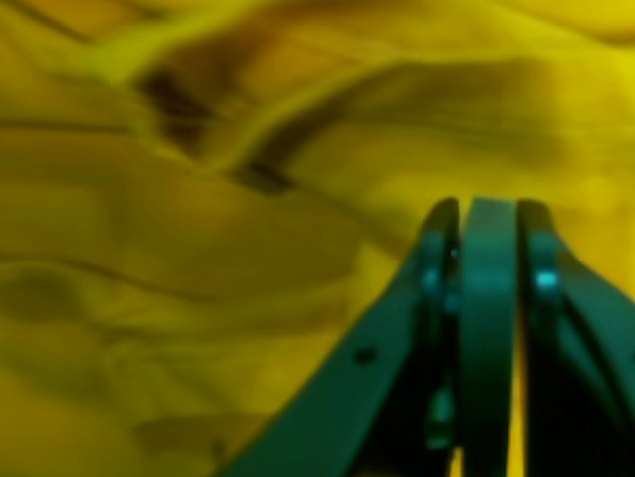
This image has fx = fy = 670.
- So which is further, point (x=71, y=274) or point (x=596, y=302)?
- Point (x=71, y=274)
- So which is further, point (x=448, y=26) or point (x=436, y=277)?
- Point (x=448, y=26)
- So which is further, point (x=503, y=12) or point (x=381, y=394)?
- Point (x=503, y=12)
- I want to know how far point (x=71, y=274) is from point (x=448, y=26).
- Roughly 123mm
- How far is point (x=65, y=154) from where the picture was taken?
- Roughly 200mm
